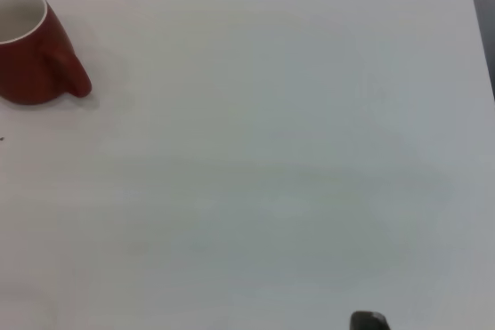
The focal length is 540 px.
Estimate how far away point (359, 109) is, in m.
0.588
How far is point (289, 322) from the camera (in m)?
0.470
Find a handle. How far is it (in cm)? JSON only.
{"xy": [62, 59], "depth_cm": 52.4}
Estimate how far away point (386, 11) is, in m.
0.664
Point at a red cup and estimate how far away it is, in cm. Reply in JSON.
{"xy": [40, 66], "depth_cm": 52.9}
